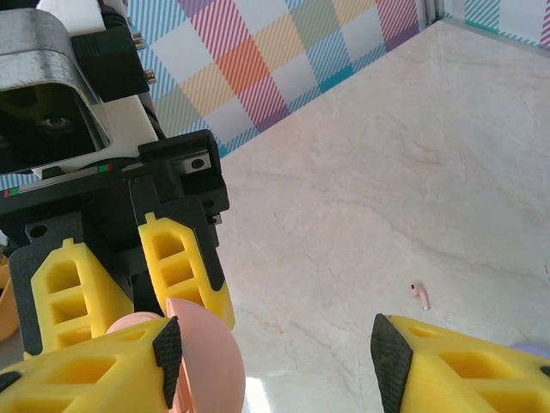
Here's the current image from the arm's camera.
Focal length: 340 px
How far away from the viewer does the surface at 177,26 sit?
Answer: roughly 23.9 inches
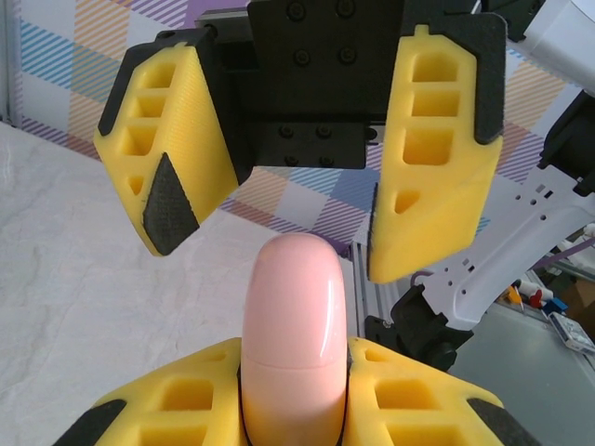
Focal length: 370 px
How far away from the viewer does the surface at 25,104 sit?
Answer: roughly 27.4 inches
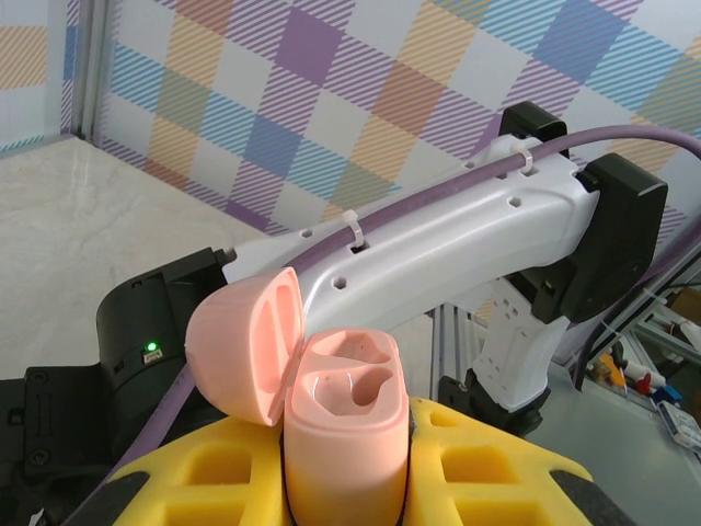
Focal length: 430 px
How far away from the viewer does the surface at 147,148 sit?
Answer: roughly 31.9 inches
